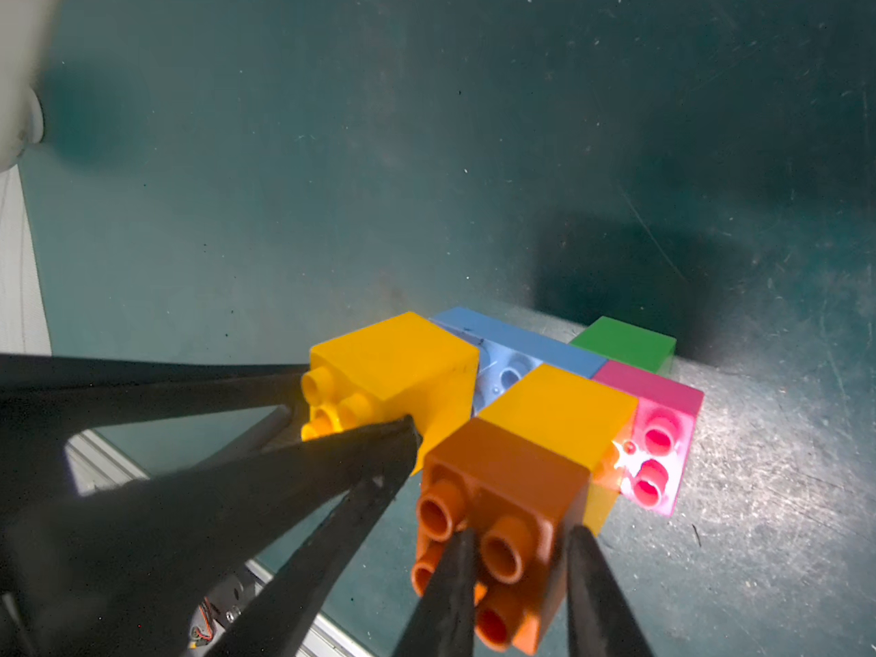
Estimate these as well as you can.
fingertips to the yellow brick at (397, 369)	3 centimetres left, then 1 centimetre up, then 4 centimetres forward
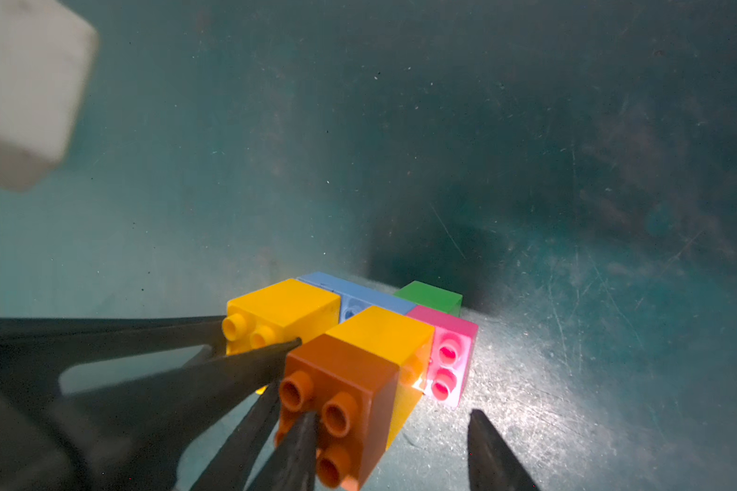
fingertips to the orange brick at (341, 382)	1 centimetre left, then 2 centimetres up, then 0 centimetres back
